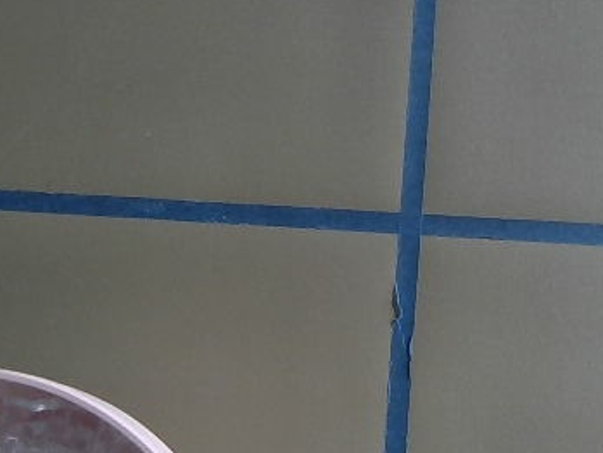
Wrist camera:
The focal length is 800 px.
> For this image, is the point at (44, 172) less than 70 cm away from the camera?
yes
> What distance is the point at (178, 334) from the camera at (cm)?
approx. 37.8 cm
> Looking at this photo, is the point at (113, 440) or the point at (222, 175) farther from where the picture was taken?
the point at (222, 175)
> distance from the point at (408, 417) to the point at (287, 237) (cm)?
approx. 10.1 cm
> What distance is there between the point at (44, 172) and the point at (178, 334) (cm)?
approx. 10.2 cm
